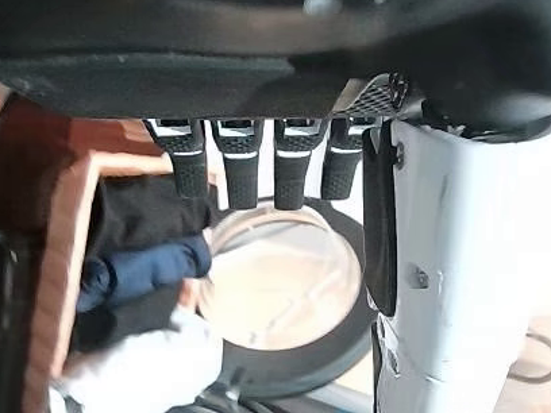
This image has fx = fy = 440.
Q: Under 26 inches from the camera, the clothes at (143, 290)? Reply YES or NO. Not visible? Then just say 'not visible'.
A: YES
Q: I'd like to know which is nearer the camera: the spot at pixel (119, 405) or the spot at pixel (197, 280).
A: the spot at pixel (119, 405)
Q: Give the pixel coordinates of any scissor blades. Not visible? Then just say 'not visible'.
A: not visible
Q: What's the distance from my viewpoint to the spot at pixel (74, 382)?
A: 16.3 inches
